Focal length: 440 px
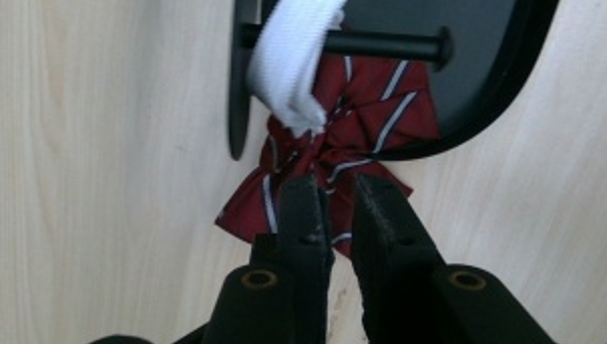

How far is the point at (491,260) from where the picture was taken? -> around 29.7 centimetres
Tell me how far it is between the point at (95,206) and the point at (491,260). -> around 28.3 centimetres
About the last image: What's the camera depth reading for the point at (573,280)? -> around 29.5 centimetres
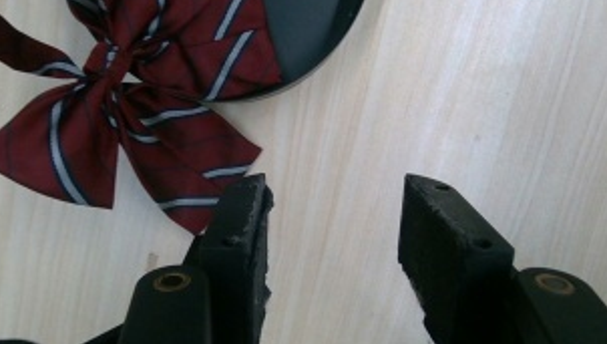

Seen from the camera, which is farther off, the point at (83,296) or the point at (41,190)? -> the point at (83,296)
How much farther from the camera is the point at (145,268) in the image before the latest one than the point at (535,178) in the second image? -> 7.2 centimetres
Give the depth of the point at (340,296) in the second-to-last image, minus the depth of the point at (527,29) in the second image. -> 7.4 centimetres
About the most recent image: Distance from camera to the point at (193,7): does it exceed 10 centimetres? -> yes
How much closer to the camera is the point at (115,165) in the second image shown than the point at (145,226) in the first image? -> 10.8 centimetres
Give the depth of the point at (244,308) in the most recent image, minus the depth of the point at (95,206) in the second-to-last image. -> -23.9 centimetres
